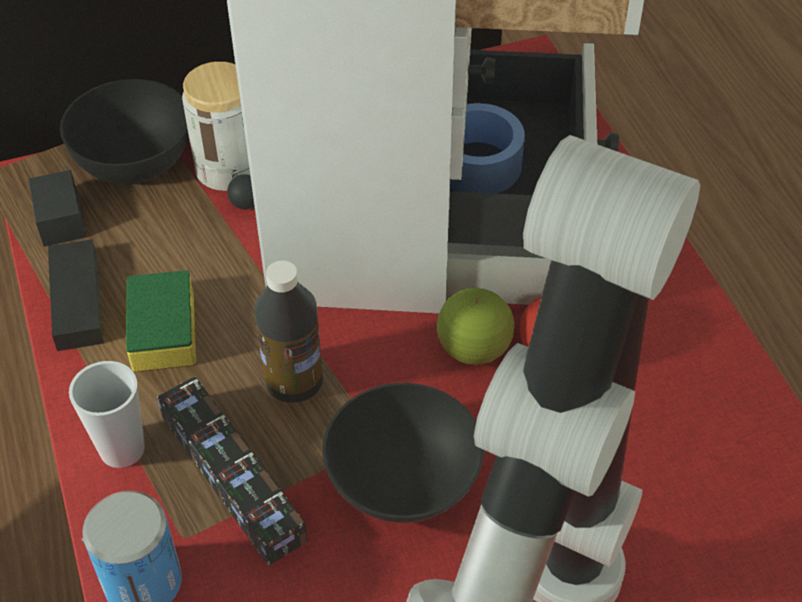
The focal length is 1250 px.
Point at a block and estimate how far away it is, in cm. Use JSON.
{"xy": [74, 295], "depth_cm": 140.3}
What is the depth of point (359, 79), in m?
1.169
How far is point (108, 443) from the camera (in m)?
1.245
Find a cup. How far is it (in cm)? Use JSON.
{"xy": [117, 425], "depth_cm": 122.1}
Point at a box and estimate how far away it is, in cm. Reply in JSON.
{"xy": [233, 471], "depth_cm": 123.8}
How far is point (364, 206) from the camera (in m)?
1.296
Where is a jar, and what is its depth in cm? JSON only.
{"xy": [215, 124], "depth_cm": 145.7}
